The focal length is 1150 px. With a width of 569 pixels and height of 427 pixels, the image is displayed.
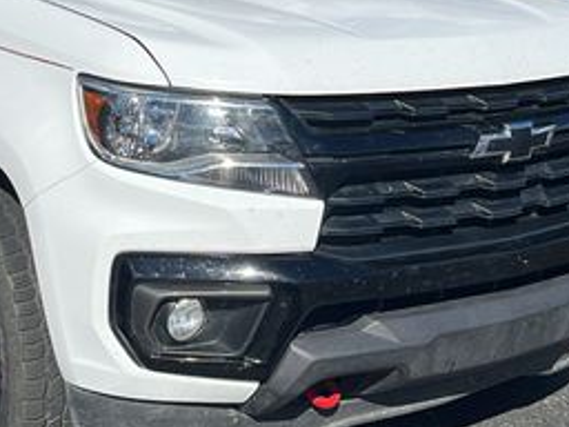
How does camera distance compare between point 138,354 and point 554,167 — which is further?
point 554,167

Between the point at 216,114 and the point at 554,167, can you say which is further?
the point at 554,167

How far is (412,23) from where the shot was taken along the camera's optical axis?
2.85 m

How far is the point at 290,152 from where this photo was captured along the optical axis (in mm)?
2508

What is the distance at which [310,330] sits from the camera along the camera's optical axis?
2574 mm

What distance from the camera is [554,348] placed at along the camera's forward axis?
2986 mm

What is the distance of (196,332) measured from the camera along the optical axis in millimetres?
2511

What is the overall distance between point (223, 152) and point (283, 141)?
0.13 meters

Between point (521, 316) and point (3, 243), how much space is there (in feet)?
4.11

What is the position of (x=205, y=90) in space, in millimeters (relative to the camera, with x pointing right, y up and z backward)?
(-170, 266, -2474)

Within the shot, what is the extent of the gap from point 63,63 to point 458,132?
93 centimetres

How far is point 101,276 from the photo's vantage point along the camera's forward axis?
2.49m

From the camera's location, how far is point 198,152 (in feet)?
8.16

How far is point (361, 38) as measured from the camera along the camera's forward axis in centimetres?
268

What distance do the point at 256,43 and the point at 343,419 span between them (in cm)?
90

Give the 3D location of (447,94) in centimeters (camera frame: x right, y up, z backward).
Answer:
(38, 28, -271)

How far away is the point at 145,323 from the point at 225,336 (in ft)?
0.58

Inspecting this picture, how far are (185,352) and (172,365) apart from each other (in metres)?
0.04

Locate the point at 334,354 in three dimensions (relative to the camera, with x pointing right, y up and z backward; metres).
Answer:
(0.11, -0.30, -2.55)

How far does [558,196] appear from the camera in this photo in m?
2.98
